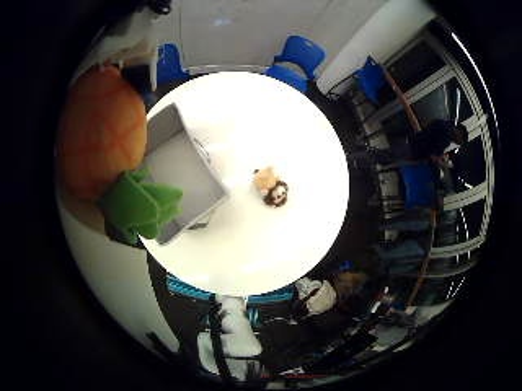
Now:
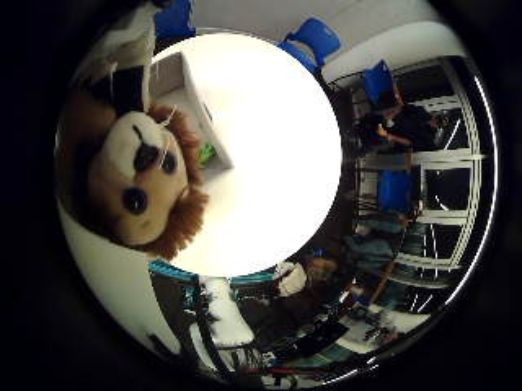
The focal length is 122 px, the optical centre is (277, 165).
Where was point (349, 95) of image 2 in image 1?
[349, 99]
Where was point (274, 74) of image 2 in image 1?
[263, 101]
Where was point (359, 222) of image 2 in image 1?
[387, 226]
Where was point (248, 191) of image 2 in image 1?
[253, 214]
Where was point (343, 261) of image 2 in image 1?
[376, 271]
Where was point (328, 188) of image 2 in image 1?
[341, 200]
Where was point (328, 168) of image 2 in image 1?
[334, 179]
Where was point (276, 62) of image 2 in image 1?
[263, 89]
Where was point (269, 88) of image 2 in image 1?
[261, 116]
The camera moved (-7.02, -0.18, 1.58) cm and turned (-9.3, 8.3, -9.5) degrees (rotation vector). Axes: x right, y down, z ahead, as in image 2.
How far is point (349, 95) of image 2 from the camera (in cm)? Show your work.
Same point in image 1: (349, 99)
Lens distortion: too large to triangulate
Estimated depth ≈ 234.0 cm
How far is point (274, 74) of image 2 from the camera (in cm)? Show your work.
Same point in image 1: (263, 101)
Lens distortion: too large to triangulate
Estimated depth ≈ 47.1 cm
